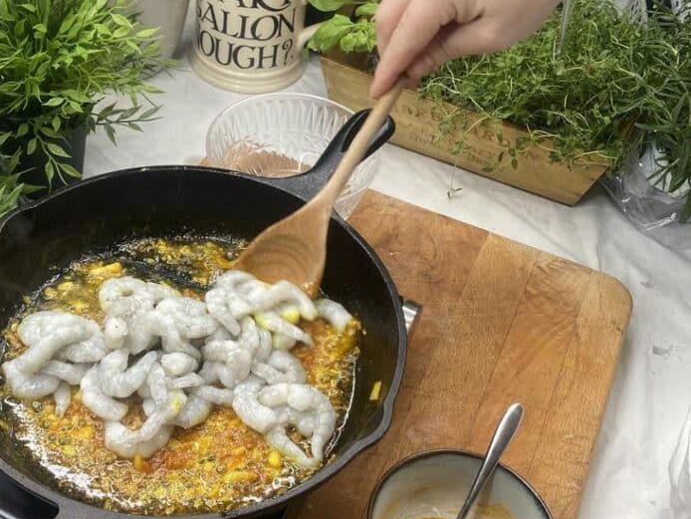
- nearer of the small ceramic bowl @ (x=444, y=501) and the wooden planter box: The small ceramic bowl.
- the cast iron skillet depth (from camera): 776 millimeters.
